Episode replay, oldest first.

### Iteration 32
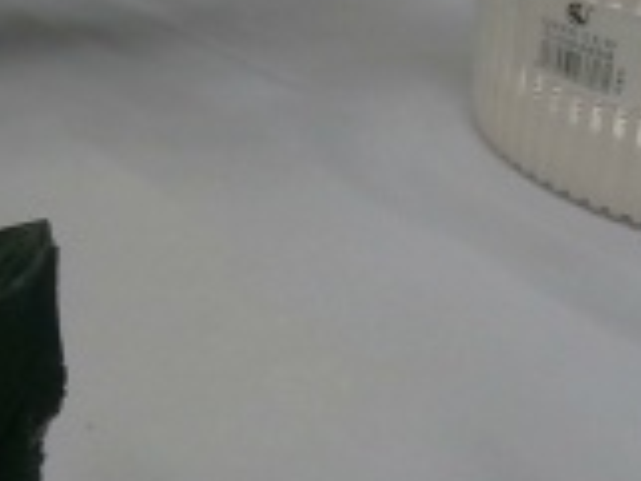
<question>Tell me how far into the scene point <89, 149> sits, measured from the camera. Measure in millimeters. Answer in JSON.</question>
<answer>{"answer_mm": 332}</answer>
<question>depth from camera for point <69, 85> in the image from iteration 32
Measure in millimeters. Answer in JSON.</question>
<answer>{"answer_mm": 376}</answer>
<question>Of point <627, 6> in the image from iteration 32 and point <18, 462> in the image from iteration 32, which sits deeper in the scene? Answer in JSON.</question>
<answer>{"answer": "point <627, 6> in the image from iteration 32"}</answer>

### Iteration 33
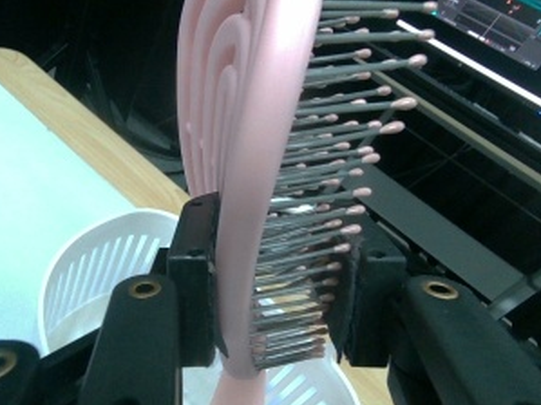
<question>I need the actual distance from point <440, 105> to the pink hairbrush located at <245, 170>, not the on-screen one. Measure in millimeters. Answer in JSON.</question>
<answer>{"answer_mm": 963}</answer>
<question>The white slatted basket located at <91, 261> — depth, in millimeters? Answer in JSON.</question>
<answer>{"answer_mm": 199}</answer>
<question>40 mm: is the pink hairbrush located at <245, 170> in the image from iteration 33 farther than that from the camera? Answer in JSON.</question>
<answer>{"answer": true}</answer>
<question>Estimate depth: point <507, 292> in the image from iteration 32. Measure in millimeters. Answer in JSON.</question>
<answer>{"answer_mm": 262}</answer>

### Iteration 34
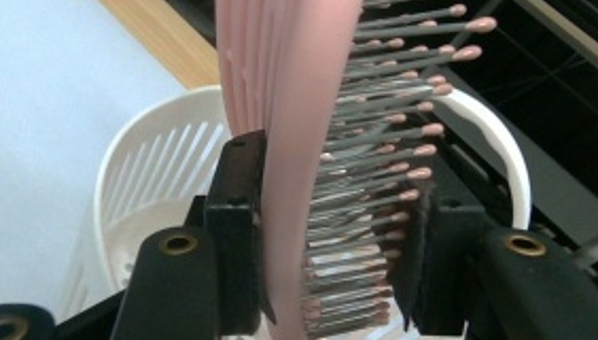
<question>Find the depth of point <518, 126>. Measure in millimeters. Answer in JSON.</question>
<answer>{"answer_mm": 1538}</answer>
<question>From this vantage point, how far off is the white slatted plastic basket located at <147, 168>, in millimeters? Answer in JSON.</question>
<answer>{"answer_mm": 178}</answer>
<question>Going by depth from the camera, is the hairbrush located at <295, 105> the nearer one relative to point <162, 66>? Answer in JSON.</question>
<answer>{"answer": true}</answer>
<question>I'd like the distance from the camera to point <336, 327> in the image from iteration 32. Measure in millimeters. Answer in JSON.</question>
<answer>{"answer_mm": 249}</answer>
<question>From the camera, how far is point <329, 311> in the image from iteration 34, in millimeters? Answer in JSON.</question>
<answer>{"answer_mm": 92}</answer>
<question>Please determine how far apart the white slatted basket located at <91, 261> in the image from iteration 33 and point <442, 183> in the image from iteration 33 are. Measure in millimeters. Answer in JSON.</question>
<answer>{"answer_mm": 1559}</answer>
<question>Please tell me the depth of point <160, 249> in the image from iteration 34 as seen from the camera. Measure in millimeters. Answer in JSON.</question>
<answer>{"answer_mm": 68}</answer>
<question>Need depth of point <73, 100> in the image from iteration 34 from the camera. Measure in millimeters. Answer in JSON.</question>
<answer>{"answer_mm": 271}</answer>
